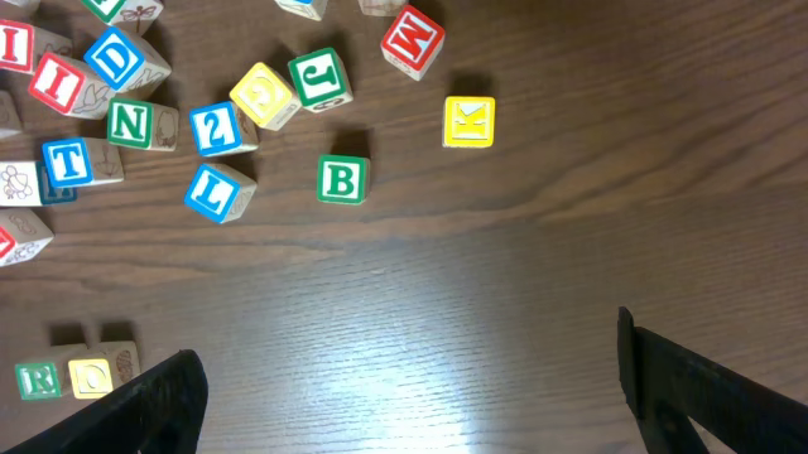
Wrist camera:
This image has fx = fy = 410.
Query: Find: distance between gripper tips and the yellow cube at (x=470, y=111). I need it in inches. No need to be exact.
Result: Something like 8 in.
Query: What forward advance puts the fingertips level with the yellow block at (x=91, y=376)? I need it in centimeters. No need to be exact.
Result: Roughly 15 cm ahead of the tips.
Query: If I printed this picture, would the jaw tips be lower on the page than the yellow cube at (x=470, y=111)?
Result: Yes.
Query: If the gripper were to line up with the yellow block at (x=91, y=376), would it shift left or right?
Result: Hmm, left.
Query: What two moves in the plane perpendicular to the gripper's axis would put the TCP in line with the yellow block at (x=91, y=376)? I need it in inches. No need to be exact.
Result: You'd move 9 in to the left and 6 in down.
